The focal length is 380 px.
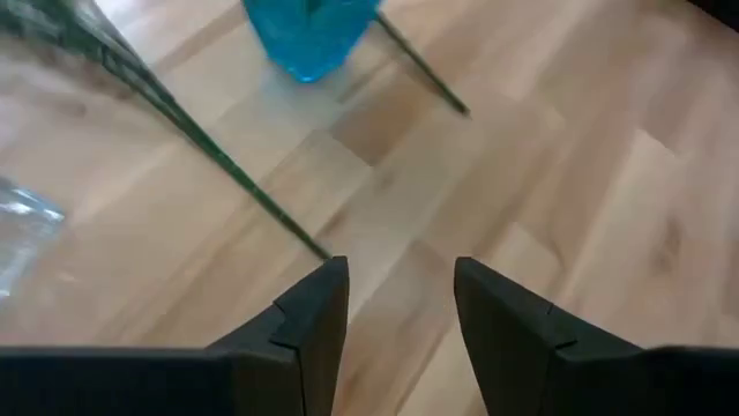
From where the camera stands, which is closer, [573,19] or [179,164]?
[179,164]

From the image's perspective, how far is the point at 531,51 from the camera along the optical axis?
0.993 feet

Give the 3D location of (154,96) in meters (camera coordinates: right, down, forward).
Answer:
(-0.128, -0.067, 0.218)

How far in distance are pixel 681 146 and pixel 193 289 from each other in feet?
1.20

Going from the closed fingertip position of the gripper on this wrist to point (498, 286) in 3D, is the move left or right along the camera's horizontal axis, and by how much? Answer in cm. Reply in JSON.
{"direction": "right", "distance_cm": 1.8}

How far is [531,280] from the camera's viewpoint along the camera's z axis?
8.74 inches

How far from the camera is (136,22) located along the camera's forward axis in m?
0.24

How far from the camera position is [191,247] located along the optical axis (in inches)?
7.48

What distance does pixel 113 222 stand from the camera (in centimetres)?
18.7

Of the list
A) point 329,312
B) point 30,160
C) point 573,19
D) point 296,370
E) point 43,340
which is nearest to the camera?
point 296,370

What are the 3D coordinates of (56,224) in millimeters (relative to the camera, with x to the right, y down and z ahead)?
(-155, 7, 181)

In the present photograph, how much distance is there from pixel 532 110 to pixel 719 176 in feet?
0.53

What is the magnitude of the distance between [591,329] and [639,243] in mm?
231

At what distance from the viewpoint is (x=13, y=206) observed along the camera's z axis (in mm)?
179

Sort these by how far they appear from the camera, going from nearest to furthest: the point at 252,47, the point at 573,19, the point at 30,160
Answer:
the point at 30,160 < the point at 252,47 < the point at 573,19

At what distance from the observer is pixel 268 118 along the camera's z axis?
0.23 meters

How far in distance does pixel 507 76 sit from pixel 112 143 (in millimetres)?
268

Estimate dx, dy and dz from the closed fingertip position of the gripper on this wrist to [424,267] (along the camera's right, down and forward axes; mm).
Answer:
(19, 13, 102)

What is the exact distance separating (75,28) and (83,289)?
0.16 metres

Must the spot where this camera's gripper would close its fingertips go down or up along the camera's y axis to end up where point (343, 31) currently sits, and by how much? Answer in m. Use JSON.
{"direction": "up", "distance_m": 0.119}

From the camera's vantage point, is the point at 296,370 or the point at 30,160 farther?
the point at 30,160

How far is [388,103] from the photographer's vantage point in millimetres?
252

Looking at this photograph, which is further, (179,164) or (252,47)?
(252,47)

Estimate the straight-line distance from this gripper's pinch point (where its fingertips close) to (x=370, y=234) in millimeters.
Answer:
104

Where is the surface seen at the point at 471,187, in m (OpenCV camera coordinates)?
(0.064, -0.015, 0.239)

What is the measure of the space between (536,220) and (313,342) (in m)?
0.21

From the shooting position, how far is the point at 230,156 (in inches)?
8.39
